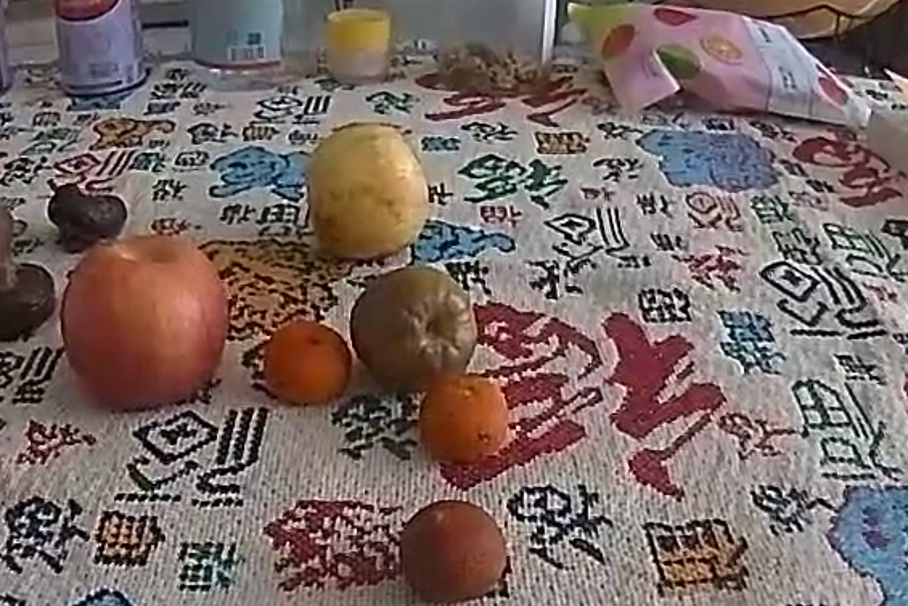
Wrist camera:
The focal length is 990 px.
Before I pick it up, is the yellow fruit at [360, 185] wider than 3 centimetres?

Yes

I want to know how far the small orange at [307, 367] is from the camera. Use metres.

0.367 metres

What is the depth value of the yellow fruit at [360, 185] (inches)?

16.8 inches

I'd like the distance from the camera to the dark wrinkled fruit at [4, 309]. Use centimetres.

40.2 centimetres

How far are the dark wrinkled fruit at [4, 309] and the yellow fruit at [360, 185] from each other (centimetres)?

16.7 centimetres

